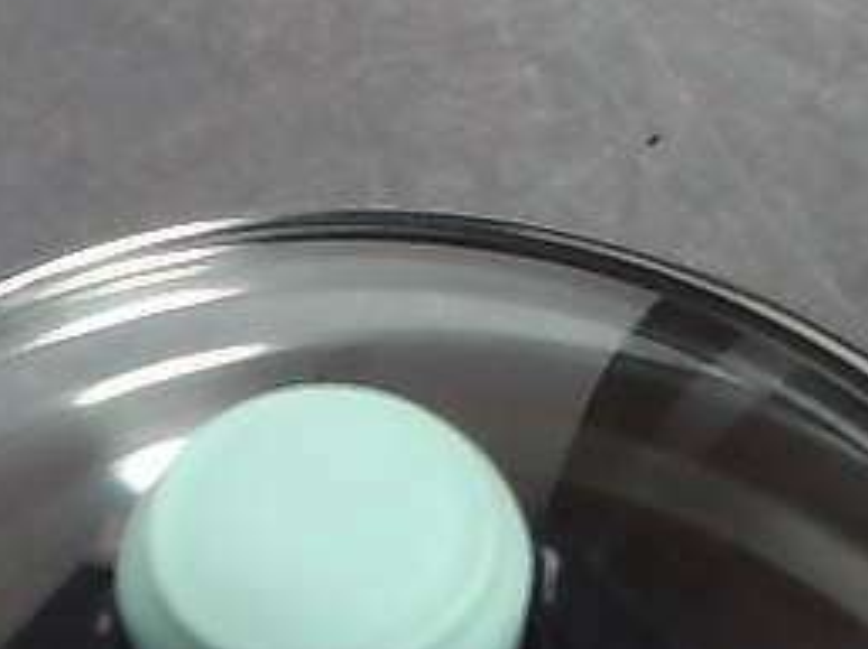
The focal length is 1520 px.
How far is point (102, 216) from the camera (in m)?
0.439
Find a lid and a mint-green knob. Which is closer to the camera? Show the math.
Lid: at (846, 563), depth ≈ 17.0 cm
Mint-green knob: at (321, 566), depth ≈ 10.4 cm
Depths: 10.4 < 17.0
Answer: mint-green knob
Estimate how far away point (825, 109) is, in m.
0.457
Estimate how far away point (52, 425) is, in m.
0.181
